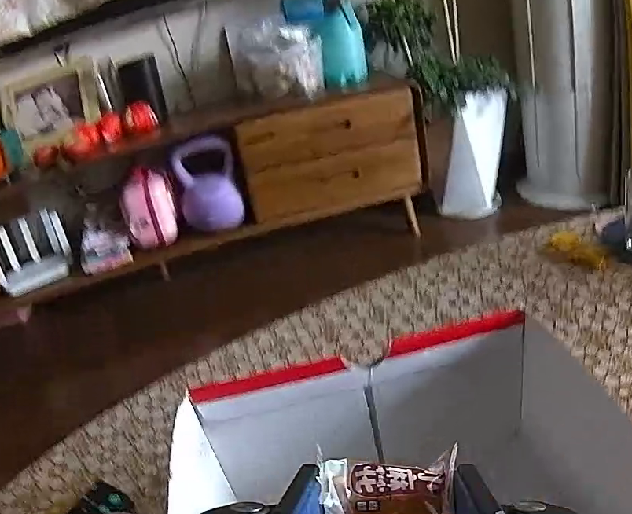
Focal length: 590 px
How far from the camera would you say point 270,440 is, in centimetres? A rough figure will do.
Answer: Point 270,440 sits about 33cm away.
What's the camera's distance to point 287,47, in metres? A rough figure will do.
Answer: Around 1.47m.
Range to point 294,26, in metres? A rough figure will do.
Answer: Around 1.53m.
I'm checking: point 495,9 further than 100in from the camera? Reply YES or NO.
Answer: NO
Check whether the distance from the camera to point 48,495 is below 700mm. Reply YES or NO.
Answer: YES
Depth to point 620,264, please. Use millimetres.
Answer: 531mm or so.
